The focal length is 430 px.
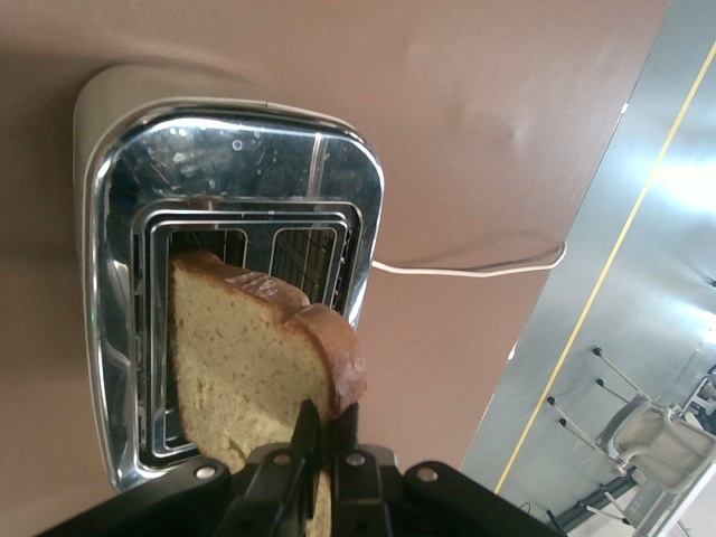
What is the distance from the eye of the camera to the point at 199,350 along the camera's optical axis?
0.208 m

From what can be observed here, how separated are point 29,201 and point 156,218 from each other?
0.640 feet

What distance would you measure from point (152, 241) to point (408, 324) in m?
0.457

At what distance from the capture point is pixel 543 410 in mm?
3194

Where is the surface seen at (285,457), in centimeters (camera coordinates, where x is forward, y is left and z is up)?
(11.8, 2.1, -5.1)

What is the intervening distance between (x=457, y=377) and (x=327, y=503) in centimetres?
63.0

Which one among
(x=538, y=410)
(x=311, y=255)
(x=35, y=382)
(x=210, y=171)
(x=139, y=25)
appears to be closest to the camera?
(x=210, y=171)

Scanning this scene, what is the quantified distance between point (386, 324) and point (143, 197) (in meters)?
0.436

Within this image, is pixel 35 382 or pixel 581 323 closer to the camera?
pixel 35 382

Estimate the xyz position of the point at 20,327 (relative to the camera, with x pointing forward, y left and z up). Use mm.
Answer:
(347, 275, -46)

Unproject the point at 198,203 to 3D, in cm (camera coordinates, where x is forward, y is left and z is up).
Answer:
(19.7, 7.4, 3.1)

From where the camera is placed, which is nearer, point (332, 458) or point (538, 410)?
point (332, 458)

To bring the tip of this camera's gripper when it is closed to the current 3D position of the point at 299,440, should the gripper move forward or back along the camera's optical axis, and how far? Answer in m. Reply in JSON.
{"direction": "back", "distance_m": 0.034}

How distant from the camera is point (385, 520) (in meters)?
0.088

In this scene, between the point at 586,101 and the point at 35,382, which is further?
the point at 586,101

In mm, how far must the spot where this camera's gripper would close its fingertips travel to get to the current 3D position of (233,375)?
52

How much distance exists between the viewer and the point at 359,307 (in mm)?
289

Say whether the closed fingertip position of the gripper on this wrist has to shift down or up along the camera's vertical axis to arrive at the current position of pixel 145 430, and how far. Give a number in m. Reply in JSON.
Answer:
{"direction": "down", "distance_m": 0.029}

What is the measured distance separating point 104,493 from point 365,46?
53.3 centimetres

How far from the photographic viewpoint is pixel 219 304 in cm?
18.4

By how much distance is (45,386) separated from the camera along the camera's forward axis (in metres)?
0.379

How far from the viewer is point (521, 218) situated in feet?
2.097

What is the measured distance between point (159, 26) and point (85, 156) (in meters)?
0.171

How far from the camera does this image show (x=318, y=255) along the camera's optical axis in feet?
0.854

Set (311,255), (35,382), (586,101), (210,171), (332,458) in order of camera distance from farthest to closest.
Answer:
(586,101) > (35,382) > (311,255) > (210,171) > (332,458)

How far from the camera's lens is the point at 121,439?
232mm

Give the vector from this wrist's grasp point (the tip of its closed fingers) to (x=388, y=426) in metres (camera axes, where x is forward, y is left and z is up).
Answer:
(0.540, -0.056, -0.195)
